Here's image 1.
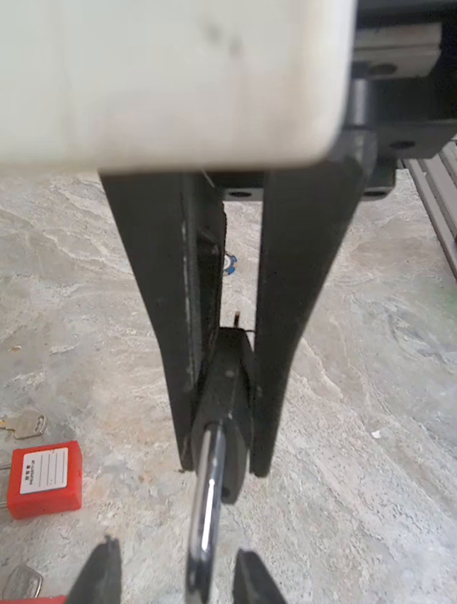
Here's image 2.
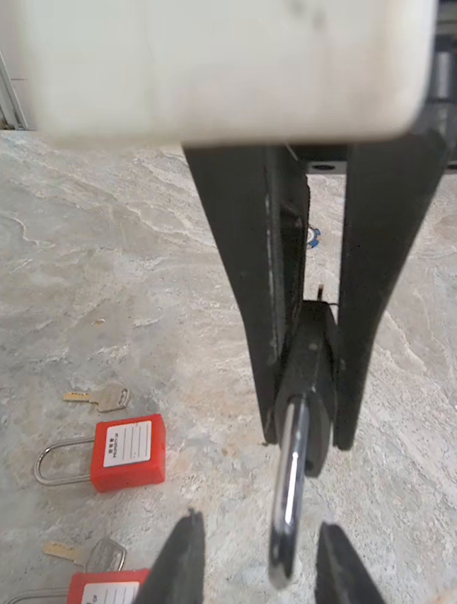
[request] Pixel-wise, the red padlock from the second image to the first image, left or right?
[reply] Left
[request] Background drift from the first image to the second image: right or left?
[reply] Right
